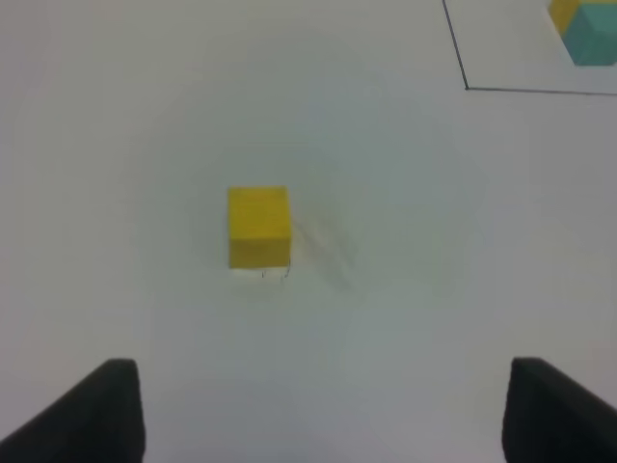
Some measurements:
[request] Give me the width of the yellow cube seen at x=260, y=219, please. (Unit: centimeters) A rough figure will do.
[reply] About 4 cm across.
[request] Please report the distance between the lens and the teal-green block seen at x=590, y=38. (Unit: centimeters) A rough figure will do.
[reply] It's about 51 cm away.
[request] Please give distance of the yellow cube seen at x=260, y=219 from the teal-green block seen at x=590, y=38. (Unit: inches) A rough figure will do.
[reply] ~14 in
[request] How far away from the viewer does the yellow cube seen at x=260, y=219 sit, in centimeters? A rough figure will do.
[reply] The camera is 36 cm from the yellow cube seen at x=260, y=219.
